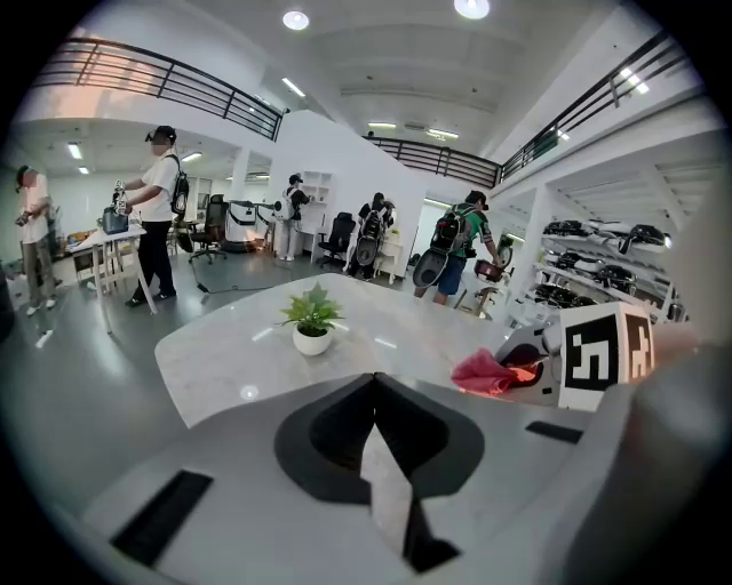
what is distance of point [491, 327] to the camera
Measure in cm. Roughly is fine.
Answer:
54
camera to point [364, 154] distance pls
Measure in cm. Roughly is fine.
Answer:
297
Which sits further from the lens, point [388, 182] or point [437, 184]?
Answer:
point [437, 184]
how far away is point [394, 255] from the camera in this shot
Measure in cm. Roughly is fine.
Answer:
331
